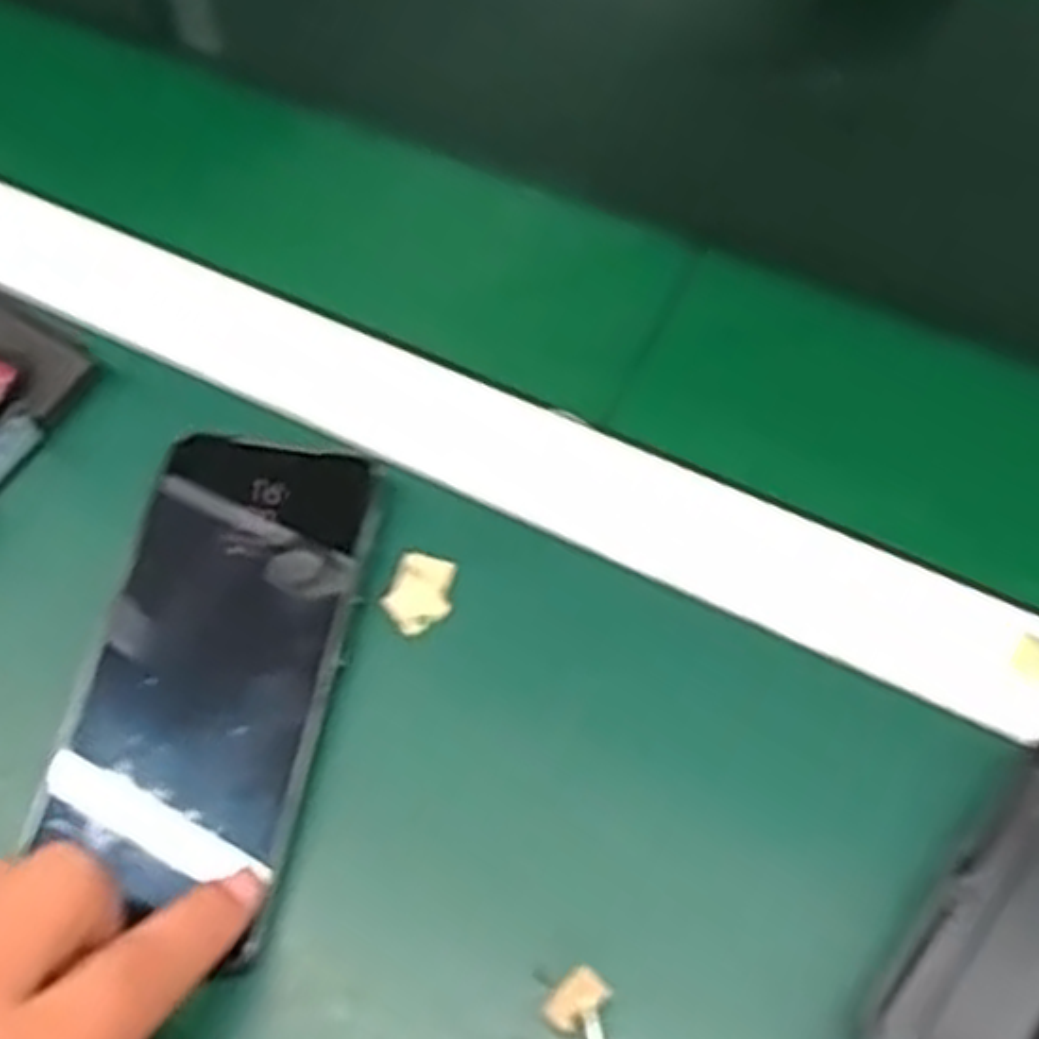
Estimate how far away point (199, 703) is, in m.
0.420
